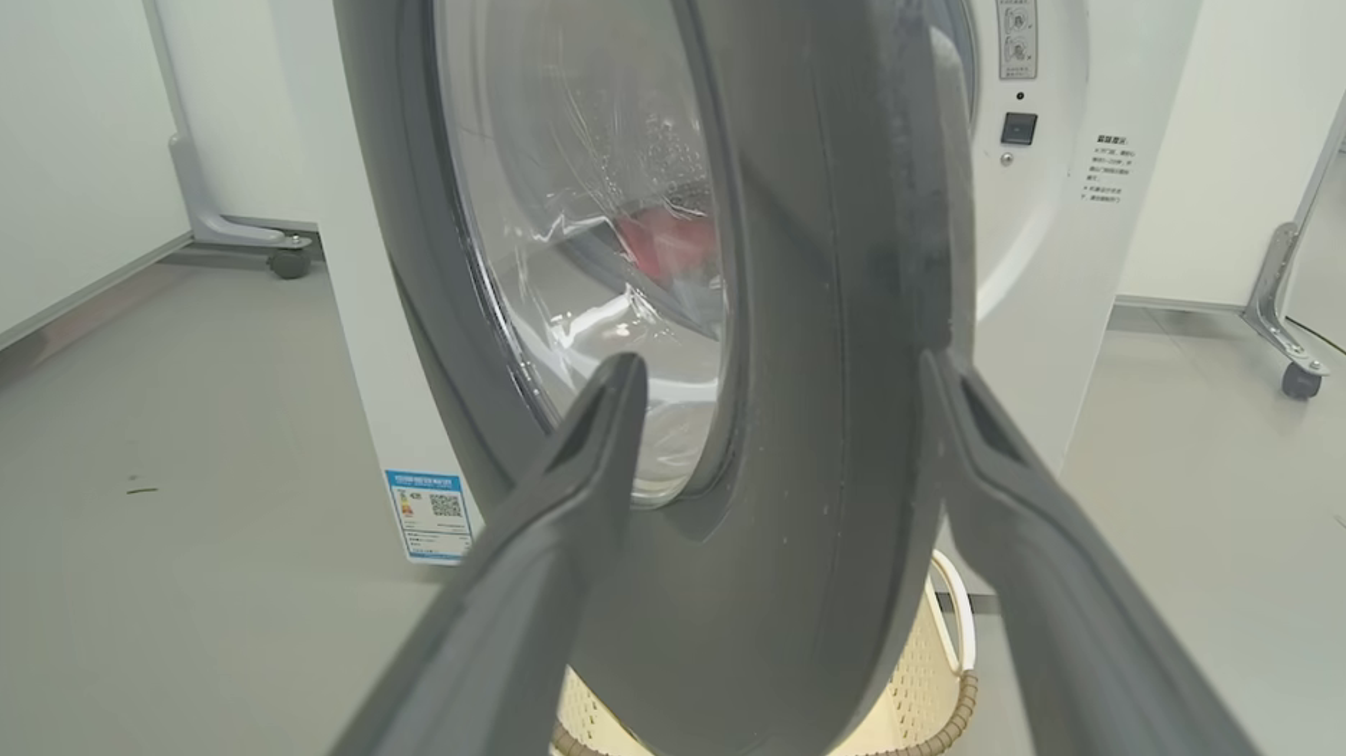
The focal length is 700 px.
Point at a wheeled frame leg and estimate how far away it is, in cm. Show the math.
Location: (1305, 371)
Endpoints: (1267, 253), (1295, 398)
Span in the image = √((1295 − 1267)² + (398 − 253)²) = 148 px
True span ≈ 24.4 cm
Depth = focal length × true span ÷ span in the image = 700 × 24.4 ÷ 148 = 115.4 cm
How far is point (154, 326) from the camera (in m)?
1.00
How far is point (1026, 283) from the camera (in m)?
0.50
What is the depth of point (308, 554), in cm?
66.6
